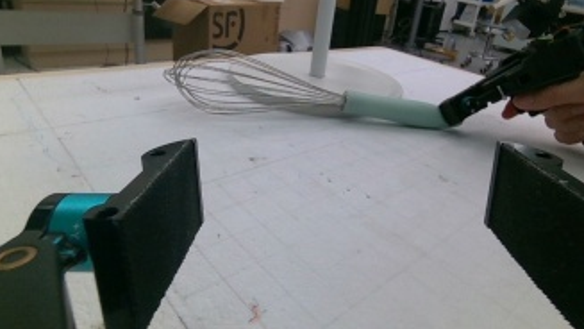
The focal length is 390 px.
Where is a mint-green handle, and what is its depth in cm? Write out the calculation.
Location: (417, 113)
Edges: (345, 103), (441, 117)
Size in pixels = √((441 - 345)² + (117 - 103)²) = 97 px
Real size ≈ 9.9 cm
Distance from the camera = focal length · real size / size in pixels = 390 · 9.9 / 97 = 39.8 cm
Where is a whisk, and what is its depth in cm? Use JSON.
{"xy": [227, 81], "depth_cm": 43.8}
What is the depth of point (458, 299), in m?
0.19
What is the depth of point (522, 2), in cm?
34.5
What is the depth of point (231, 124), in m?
0.34
